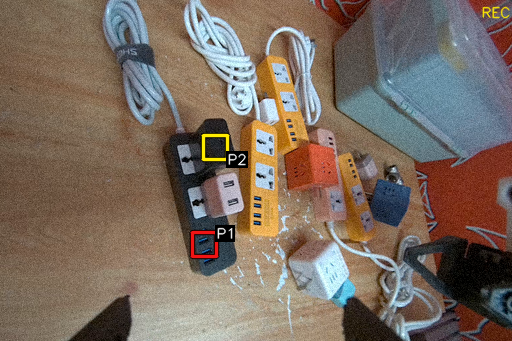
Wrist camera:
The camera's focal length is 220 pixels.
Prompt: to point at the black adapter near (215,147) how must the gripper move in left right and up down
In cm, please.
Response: left by 1.9 centimetres; up by 1.4 centimetres

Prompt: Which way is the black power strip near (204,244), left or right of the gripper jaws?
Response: left

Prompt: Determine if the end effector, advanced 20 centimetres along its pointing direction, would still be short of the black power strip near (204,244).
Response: no

